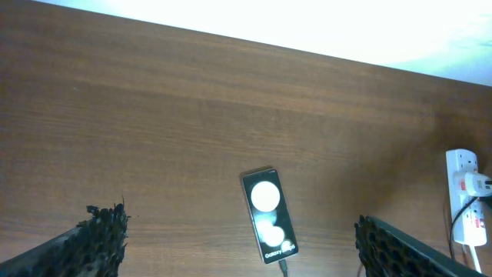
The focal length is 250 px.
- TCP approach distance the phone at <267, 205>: 299 mm
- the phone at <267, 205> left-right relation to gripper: right
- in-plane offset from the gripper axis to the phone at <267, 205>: right: 39 mm / down: 248 mm
